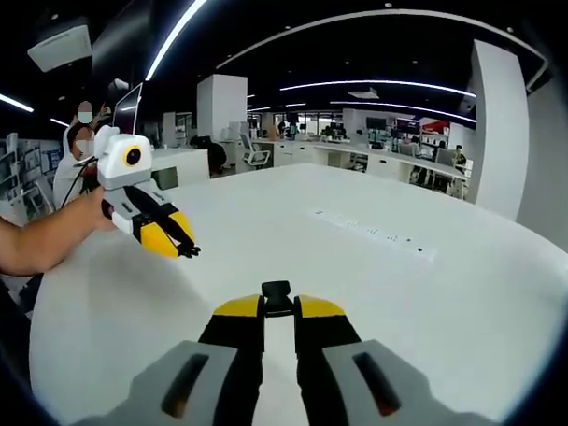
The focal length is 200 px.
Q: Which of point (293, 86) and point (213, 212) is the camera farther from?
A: point (293, 86)
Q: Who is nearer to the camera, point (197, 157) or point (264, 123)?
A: point (197, 157)
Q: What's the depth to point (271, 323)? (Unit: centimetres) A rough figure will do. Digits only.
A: 17
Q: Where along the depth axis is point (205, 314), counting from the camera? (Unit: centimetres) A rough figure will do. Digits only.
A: 18
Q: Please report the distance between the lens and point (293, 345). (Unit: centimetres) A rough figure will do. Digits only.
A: 15
